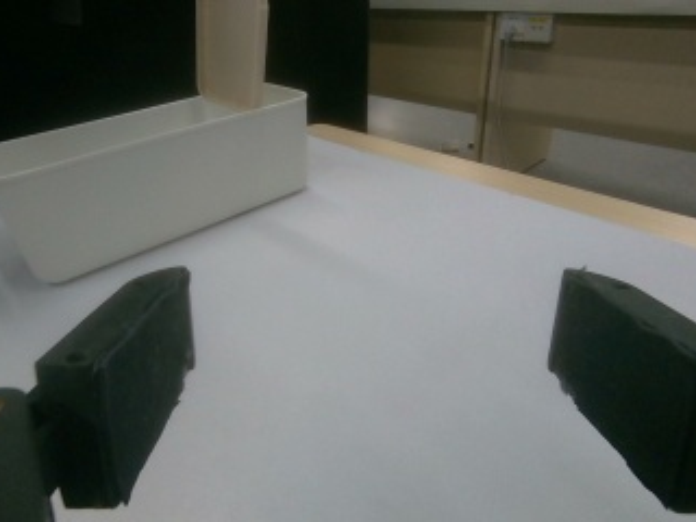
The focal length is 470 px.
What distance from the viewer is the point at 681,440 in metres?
0.071

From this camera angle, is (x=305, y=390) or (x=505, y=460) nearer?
(x=505, y=460)

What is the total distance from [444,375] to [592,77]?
1.566 m

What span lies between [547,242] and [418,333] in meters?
0.155

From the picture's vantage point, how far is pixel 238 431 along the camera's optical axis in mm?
241

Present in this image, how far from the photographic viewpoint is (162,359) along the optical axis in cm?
7.8

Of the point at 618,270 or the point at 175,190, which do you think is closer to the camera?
the point at 618,270

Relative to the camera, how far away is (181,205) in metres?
0.397

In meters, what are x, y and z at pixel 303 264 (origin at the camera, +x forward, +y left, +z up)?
(0.371, 0.035, -0.002)

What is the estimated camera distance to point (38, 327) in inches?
12.54

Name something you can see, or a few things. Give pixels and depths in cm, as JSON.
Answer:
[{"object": "bin", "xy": [140, 181], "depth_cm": 36.5}, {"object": "case", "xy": [231, 51], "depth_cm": 41.1}]

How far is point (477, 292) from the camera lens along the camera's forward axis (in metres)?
0.332

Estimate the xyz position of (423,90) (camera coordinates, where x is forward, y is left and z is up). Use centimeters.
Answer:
(188.6, -29.6, 67.8)

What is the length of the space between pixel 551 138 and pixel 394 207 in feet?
6.663

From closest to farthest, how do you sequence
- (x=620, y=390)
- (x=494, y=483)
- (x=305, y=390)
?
(x=620, y=390) → (x=494, y=483) → (x=305, y=390)

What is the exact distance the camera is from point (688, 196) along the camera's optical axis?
182.0 cm

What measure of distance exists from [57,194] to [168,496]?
0.234m

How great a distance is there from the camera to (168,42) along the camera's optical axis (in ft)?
3.155
